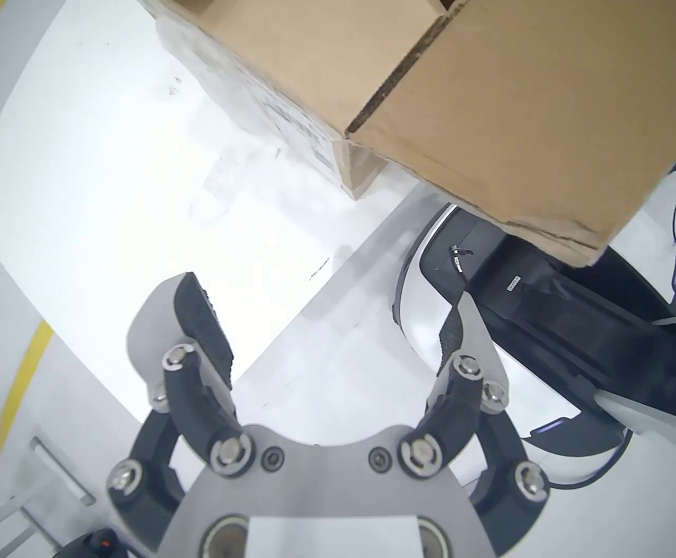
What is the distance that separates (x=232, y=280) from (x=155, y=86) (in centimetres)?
27.5

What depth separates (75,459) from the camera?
1151 mm

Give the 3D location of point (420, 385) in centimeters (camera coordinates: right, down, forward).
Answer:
(33.1, 37.7, 90.6)

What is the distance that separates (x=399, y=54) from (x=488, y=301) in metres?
0.644

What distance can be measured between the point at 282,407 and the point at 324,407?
170 mm

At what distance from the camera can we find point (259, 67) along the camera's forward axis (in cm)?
13.7

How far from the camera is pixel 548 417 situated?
0.547 m

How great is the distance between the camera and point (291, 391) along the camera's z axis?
38.56 inches

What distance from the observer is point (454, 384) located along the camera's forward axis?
0.252ft

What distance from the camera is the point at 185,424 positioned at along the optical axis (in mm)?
66

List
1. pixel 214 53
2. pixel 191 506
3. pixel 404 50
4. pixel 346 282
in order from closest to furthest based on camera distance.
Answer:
pixel 191 506
pixel 404 50
pixel 214 53
pixel 346 282

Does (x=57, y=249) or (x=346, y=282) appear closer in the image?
(x=57, y=249)

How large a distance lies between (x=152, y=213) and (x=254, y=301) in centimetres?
18.3

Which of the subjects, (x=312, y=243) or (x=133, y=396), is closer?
(x=312, y=243)

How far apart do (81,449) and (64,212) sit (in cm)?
149.8

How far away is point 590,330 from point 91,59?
3.392 ft

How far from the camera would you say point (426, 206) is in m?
0.850

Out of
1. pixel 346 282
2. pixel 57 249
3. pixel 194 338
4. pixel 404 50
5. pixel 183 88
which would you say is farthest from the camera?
pixel 346 282

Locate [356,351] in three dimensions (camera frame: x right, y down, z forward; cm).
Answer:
(10.0, 25.5, 92.5)

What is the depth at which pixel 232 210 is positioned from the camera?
0.317 meters

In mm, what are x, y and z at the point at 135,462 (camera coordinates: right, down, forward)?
(-54, 51, 66)

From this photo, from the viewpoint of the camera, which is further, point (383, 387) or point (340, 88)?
point (383, 387)

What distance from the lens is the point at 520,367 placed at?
556mm
